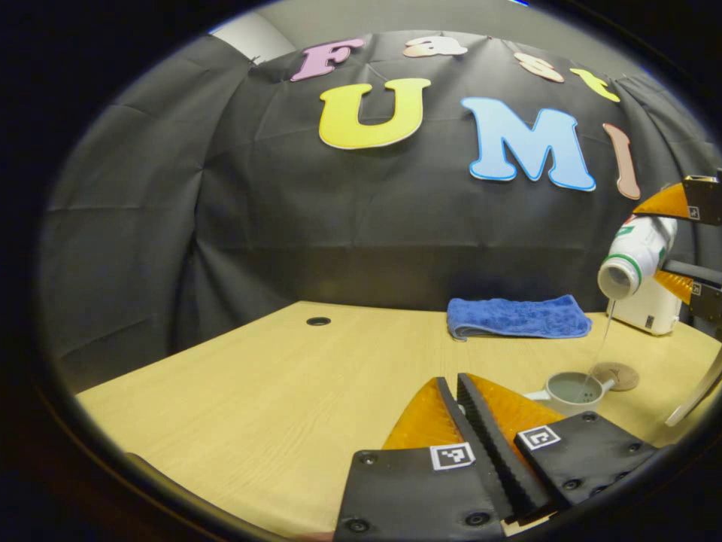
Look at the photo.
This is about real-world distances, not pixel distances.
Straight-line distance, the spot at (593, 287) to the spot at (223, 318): 1.257 m.
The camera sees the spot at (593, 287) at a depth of 0.444 m.
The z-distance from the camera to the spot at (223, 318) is 0.788 m.
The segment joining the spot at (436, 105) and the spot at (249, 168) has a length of 0.640 m.
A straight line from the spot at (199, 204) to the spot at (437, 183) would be 0.811 m long.
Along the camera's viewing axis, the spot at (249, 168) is 0.671 m out.
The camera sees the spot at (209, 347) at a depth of 0.372 m.
